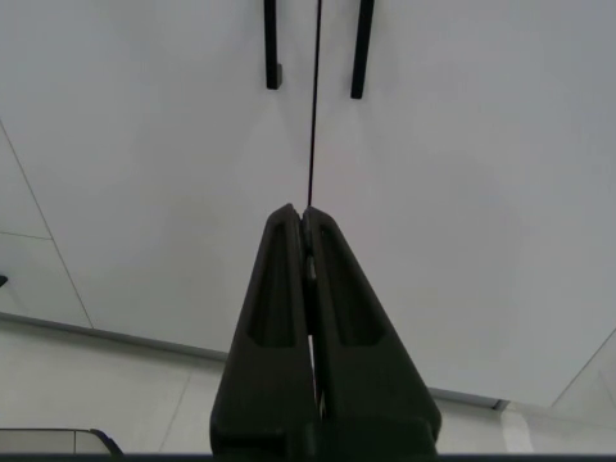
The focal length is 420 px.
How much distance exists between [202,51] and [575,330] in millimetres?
552

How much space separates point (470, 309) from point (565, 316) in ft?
0.36

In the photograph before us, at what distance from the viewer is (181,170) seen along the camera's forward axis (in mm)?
485

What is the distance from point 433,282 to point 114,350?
63.4cm

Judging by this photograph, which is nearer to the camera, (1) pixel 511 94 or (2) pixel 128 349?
(1) pixel 511 94

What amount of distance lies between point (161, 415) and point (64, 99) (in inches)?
21.65

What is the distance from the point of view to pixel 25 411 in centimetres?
71.1

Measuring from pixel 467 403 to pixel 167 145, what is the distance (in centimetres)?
67.6

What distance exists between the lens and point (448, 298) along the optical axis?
547 mm

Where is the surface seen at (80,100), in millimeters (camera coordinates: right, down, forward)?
(-255, -146, 447)

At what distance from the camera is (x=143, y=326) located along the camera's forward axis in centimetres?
70.1

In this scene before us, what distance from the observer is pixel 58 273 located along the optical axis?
0.65 meters

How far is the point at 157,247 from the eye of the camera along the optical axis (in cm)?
57.3

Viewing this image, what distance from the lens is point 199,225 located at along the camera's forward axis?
535mm

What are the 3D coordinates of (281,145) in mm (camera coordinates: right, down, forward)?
(-29, -91, 448)

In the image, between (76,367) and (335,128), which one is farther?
(76,367)

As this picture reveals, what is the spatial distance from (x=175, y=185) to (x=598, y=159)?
0.44 meters

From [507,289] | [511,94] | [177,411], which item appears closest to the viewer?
[511,94]

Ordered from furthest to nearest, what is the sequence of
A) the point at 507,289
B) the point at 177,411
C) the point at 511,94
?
the point at 177,411, the point at 507,289, the point at 511,94

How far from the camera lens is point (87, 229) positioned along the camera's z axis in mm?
572

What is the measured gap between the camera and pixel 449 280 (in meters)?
0.53

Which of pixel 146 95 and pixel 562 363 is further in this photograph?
pixel 562 363

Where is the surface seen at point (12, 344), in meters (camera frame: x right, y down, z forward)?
(-0.610, 0.235, 0.808)
